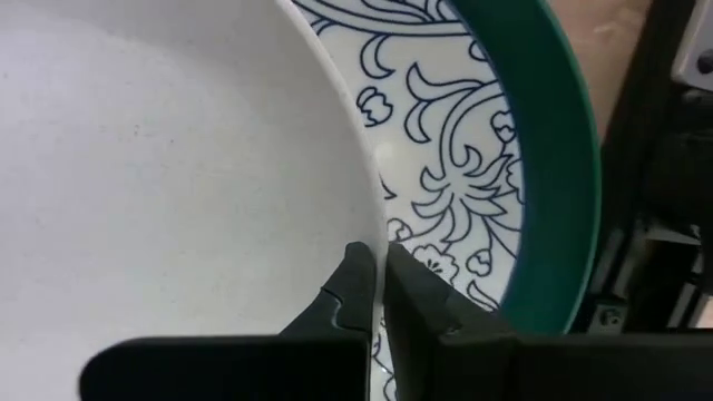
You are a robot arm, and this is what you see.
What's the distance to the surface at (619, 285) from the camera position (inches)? 6.8in
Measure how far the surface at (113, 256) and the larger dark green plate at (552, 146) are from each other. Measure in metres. 0.171m
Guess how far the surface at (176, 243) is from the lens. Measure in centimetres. 13.2cm
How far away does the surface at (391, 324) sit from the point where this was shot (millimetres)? 88mm
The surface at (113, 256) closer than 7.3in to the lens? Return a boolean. true
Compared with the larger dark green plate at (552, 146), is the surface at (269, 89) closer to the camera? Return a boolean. true
